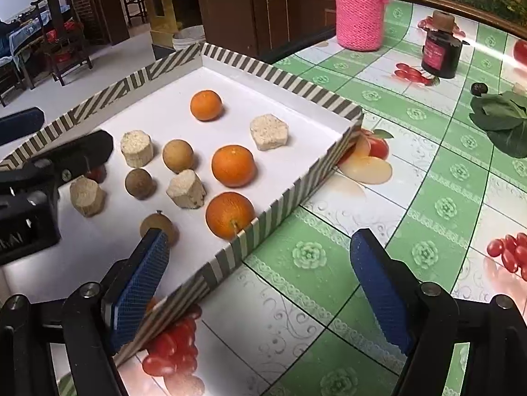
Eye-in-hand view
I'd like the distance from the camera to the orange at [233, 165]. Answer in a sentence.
It's about 20.4 cm away.

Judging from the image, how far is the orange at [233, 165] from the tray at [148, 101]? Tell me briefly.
Roughly 16.3 cm in a straight line.

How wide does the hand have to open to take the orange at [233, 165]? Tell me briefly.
About 3.1 cm, judging by the image.

